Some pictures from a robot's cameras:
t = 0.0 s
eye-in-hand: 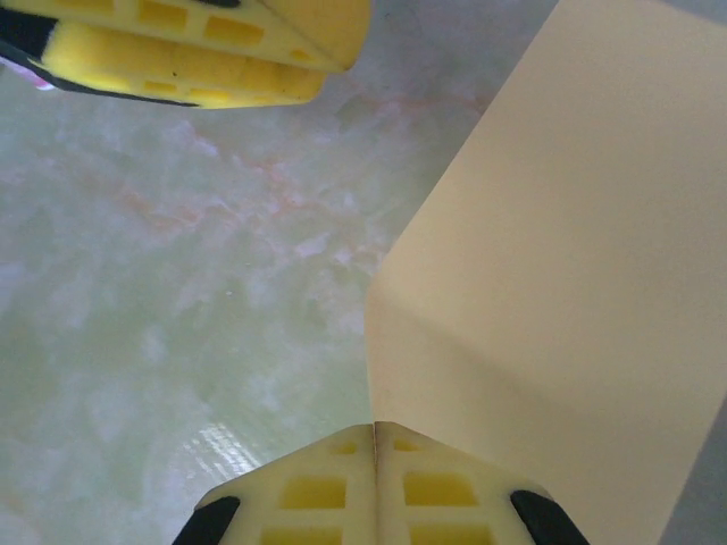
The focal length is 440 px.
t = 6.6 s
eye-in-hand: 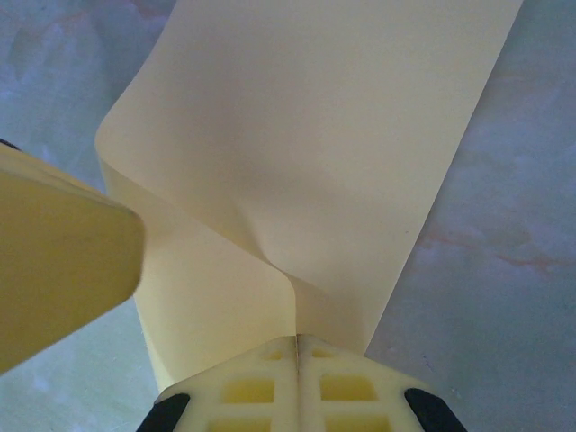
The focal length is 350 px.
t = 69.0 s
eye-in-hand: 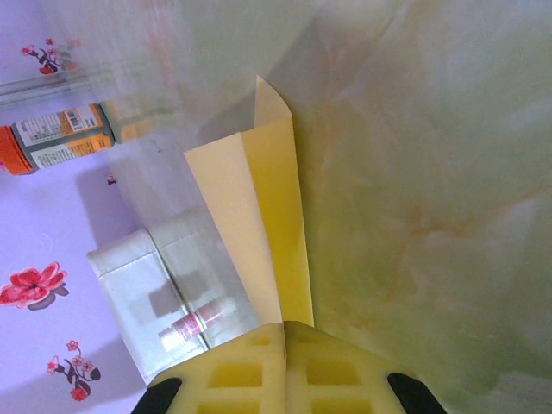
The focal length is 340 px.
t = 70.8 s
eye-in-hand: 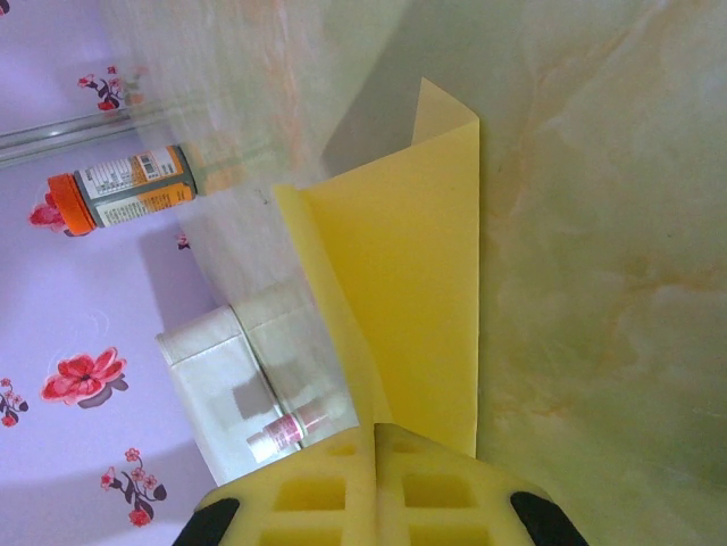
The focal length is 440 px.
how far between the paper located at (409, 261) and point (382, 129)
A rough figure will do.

Close to 36 millimeters.

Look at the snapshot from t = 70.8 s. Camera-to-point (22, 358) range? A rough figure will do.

It's 663 millimeters away.

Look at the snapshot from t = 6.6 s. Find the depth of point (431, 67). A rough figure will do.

It's roughly 89 millimeters from the lens.

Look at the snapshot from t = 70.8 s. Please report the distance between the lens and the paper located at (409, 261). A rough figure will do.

It's roughly 106 millimeters from the lens.

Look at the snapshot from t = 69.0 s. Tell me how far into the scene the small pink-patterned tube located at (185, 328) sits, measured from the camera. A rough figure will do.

It's roughly 422 millimeters from the lens.

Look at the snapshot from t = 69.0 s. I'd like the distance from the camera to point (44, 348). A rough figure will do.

That's 647 millimeters.

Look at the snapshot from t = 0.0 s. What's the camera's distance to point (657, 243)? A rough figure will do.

About 135 millimeters from the camera.

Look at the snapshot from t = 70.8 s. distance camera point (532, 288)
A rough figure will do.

It's 92 millimeters away.

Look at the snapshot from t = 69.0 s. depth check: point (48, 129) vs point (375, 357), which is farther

Point (48, 129) is deeper.

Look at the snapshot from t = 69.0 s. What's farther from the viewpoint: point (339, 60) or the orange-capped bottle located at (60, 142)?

The more distant is the orange-capped bottle located at (60, 142).

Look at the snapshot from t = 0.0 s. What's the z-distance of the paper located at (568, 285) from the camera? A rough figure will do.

140 millimeters.

